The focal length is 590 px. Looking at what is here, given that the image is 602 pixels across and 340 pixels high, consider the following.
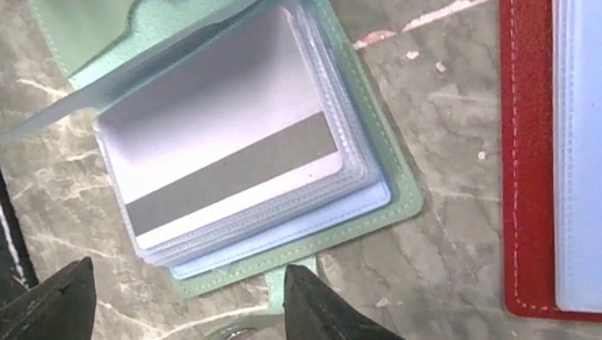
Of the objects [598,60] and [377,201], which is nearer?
[598,60]

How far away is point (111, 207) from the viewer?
0.241 meters

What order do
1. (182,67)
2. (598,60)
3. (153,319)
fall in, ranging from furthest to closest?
(153,319) → (182,67) → (598,60)

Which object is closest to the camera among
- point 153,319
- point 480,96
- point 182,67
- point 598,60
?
point 598,60

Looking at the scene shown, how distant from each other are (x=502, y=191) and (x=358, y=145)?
1.73 inches

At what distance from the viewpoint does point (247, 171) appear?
195mm

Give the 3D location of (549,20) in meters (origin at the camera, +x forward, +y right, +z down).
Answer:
(0.167, 0.064, -0.039)

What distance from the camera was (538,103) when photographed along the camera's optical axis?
0.171 m

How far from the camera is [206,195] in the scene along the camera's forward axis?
7.85 inches

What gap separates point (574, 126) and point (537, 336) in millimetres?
67

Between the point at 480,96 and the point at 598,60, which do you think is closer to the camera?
the point at 598,60

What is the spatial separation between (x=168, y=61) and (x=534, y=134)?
11.8 centimetres

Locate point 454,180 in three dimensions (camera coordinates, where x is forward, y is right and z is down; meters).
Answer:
(0.189, 0.046, 0.004)

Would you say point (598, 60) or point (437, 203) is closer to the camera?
point (598, 60)

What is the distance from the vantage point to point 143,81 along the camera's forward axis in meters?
0.208

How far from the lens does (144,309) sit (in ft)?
0.803

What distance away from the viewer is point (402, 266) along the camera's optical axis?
0.656 ft

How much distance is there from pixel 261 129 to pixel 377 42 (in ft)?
0.147

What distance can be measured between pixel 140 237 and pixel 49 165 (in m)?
0.074

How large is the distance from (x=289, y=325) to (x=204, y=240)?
0.079 metres

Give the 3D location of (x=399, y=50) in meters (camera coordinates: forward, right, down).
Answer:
(0.188, 0.029, -0.036)

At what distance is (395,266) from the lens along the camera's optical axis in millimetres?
201

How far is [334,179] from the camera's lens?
19.0cm
